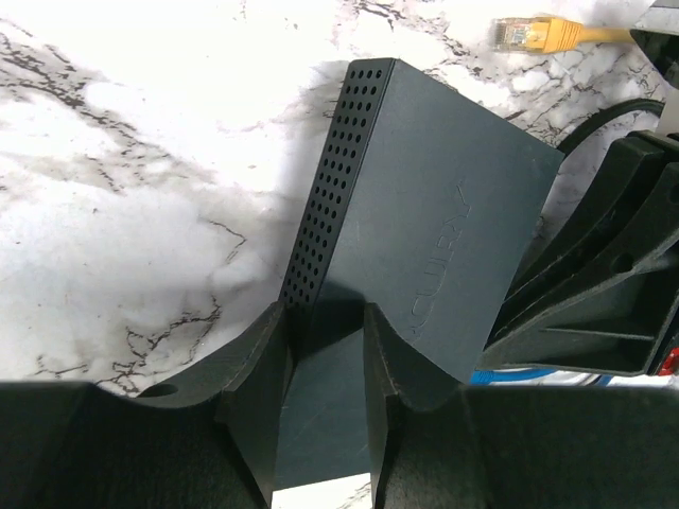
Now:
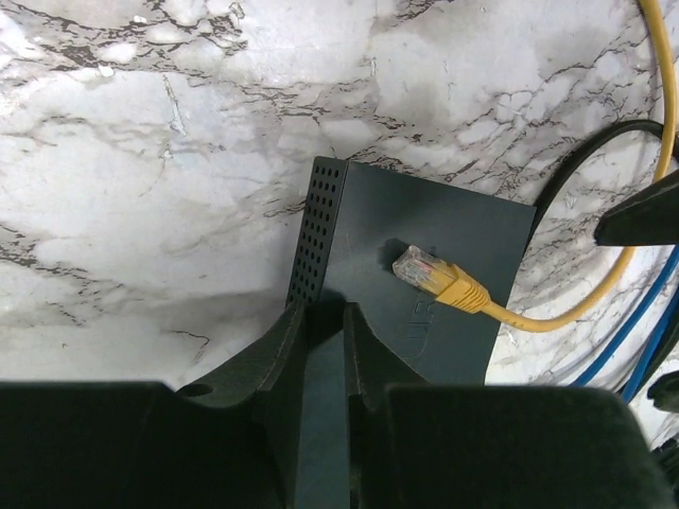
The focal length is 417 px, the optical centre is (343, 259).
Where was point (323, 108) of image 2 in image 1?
[399, 13]
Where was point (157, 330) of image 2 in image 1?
[196, 216]
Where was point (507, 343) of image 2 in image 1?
hidden
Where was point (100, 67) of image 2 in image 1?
out of view
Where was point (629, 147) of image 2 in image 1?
hidden
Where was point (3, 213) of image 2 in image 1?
[57, 36]
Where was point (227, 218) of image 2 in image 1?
[288, 108]
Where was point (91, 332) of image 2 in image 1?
[127, 202]
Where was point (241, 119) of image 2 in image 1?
[321, 0]
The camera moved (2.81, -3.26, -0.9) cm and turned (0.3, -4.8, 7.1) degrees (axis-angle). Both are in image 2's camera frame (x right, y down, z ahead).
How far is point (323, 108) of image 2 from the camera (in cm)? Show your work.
Match in image 1: (399, 13)
Lens distortion: small
Corrected for the turn = (399, 13) rotated by (-0.3, 4.8, -7.1) degrees = (404, 6)
Shift in y = 6 - 108 = -102 px
Pixels from centre = 6 - 259 = -253 px
Depth = (focal length * move down - pixels from centre * move ahead) / shift = (417 * (-3.26) - (-253) * (-0.9)) / (-102) = (-1359.42 - 227.7) / (-102) = -1587.12 / (-102) = 15.6 cm
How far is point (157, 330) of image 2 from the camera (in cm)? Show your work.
Match in image 1: (196, 216)
Lens distortion: small
Corrected for the turn = (196, 216) rotated by (-0.3, 4.8, -7.1) degrees = (230, 235)
Shift in y = 235 - 330 = -95 px
Pixels from centre = 235 - 259 = -24 px
Depth = (focal length * move down - pixels from centre * move ahead) / shift = (417 * (-3.26) - (-24) * (-0.9)) / (-95) = (-1359.42 - 21.6) / (-95) = -1381.02 / (-95) = 14.5 cm
